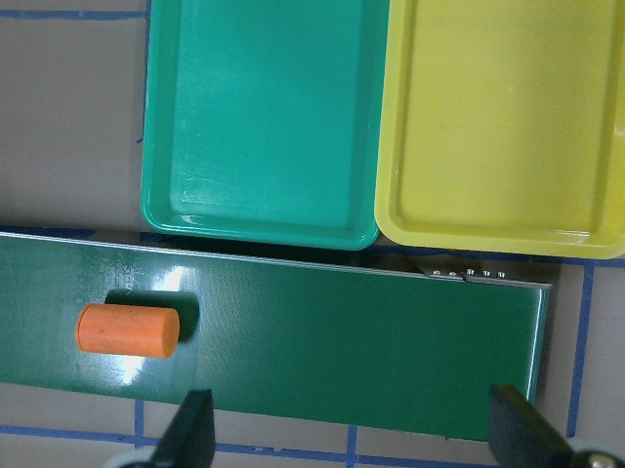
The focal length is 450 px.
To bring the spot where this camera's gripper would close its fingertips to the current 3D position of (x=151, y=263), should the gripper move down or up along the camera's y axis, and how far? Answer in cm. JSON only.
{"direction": "up", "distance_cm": 2.9}

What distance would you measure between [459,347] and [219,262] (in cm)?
23.8

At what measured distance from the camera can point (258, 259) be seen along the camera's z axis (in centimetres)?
42.9

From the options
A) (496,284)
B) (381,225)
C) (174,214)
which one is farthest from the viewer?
(174,214)

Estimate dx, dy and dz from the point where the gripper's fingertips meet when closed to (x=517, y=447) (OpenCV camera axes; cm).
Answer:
(4.4, 0.1, -3.5)

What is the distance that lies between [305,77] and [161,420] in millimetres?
417

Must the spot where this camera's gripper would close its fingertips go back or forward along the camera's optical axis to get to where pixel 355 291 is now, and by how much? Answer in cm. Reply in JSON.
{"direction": "forward", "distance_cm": 26.2}

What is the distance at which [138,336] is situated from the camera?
1.357ft

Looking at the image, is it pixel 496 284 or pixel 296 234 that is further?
pixel 296 234

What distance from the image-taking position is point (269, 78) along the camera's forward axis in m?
0.480

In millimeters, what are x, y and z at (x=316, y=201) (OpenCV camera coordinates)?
(3, -35, 488)

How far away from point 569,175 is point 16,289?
22.45 inches

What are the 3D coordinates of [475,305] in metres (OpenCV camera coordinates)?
(0.147, 0.066, 0.417)

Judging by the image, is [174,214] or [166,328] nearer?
[166,328]

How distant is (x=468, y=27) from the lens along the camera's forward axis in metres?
0.463

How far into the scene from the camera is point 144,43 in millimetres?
487

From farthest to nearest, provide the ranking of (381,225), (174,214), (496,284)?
(174,214) → (381,225) → (496,284)

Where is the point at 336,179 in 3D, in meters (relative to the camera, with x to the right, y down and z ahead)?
(0.023, -0.058, 0.485)

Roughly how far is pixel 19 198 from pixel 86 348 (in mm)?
209

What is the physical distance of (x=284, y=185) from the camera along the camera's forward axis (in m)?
0.489

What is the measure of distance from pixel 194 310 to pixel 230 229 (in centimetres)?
9.1

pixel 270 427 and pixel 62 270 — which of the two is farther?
pixel 270 427

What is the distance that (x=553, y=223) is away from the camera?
1.561ft

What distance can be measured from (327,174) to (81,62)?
0.966ft

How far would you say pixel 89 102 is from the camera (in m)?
0.496

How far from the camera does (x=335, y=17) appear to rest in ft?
1.544

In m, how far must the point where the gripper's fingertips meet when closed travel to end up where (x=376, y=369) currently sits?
0.280
